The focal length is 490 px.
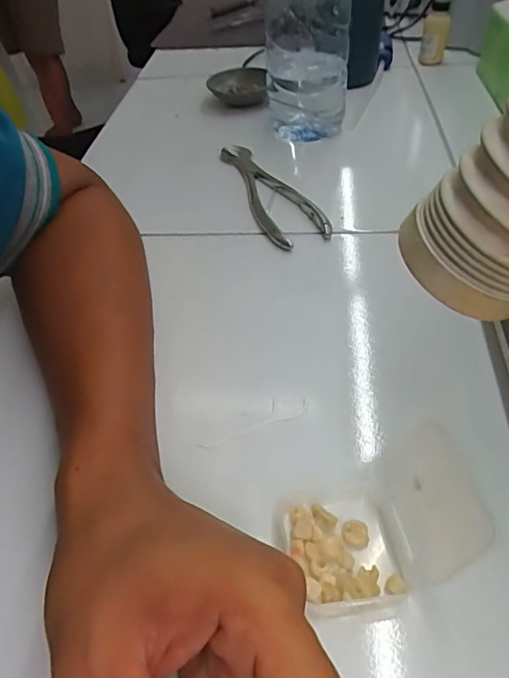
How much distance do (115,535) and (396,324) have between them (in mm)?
373

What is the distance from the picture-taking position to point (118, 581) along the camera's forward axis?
0.163m

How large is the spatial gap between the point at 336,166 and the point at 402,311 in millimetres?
289

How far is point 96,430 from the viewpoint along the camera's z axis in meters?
0.225

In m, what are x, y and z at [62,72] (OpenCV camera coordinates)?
(-0.823, -1.144, 2.092)

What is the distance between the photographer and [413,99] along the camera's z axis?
57.5cm

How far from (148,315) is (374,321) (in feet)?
0.876

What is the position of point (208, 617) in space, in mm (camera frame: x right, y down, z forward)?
(-15, 91, 158)

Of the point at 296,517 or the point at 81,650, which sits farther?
the point at 296,517

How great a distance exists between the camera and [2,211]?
0.286 meters

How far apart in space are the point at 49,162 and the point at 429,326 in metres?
0.353

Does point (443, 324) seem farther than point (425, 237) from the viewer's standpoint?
Yes

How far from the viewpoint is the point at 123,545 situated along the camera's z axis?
0.576ft

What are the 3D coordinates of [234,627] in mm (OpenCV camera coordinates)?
(-6, 92, 155)

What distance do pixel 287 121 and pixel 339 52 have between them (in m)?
0.086

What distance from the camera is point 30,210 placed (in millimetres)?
306

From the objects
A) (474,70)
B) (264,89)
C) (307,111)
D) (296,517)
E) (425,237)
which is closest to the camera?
(425,237)

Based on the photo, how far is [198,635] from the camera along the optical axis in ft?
0.525

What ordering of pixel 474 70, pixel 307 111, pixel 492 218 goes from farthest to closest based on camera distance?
pixel 474 70
pixel 307 111
pixel 492 218

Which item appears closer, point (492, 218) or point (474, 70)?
point (492, 218)

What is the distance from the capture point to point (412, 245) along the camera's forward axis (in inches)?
7.92

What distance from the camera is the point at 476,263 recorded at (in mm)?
187

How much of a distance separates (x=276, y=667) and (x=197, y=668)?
58 mm
